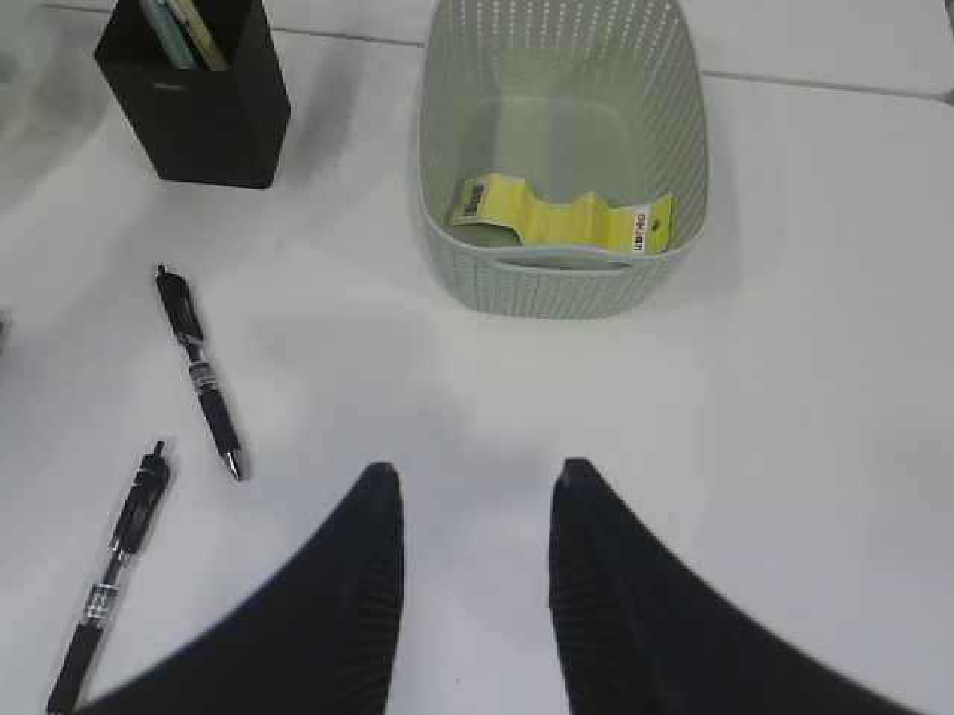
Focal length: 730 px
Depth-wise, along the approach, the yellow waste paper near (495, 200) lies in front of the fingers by 34.7 centimetres.
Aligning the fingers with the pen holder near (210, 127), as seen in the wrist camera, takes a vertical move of 0.2 centimetres up.
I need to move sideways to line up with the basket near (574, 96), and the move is 8.0 centimetres right.
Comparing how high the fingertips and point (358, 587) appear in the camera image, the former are higher.
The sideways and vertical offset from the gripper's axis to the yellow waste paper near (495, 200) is 2.0 centimetres right and 4.2 centimetres down.
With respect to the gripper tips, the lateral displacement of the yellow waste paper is 2.0 centimetres right.
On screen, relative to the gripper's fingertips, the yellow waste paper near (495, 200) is higher.
